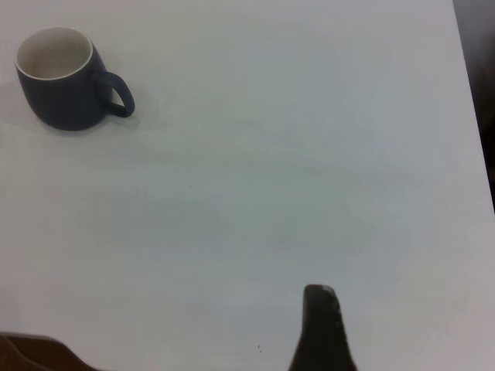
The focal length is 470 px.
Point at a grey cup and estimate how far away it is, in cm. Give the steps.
Pixel: (66, 81)
Endpoints: (26, 96), (104, 65)
Apparent span = √((104 - 26)² + (96 - 65)²) = 84 px
Actual span ≈ 9.0 cm
Depth = focal length × actual span / apparent span = 470 × 9.0 / 84 = 50.4 cm
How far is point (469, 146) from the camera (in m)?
0.56
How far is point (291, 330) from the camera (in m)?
0.46
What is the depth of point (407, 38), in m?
0.64
